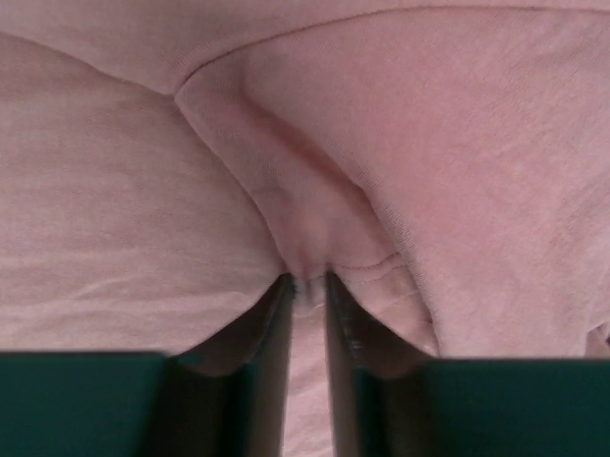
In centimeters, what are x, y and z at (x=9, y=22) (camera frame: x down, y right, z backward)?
(-5.2, -7.5, -10.3)

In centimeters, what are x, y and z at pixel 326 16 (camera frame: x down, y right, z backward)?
(-5.6, 0.6, -10.6)

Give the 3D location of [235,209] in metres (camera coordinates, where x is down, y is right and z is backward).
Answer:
(-0.007, -0.024, -0.137)

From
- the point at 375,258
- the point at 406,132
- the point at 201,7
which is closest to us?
the point at 201,7

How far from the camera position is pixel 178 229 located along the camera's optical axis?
0.450 ft

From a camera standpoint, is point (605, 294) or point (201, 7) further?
point (605, 294)

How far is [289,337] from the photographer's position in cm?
12.9

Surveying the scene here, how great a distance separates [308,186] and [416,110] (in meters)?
0.04

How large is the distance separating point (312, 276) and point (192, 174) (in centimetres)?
5.7

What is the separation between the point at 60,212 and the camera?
0.421ft

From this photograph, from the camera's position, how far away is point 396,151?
0.12 meters

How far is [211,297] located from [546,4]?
14.5cm

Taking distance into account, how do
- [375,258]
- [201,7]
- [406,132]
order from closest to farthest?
1. [201,7]
2. [406,132]
3. [375,258]

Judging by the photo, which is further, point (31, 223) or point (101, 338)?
point (101, 338)

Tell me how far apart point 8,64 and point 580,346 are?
0.780ft

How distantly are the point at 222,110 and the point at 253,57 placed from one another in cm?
1.7

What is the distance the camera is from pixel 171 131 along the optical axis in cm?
12.3

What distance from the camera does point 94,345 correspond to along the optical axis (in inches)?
6.01

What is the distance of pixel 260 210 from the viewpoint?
0.446ft

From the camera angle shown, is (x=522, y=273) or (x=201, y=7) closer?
(x=201, y=7)

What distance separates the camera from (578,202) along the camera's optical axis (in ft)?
0.48

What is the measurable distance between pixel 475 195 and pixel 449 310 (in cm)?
4.6

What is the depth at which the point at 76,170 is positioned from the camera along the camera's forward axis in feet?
0.40
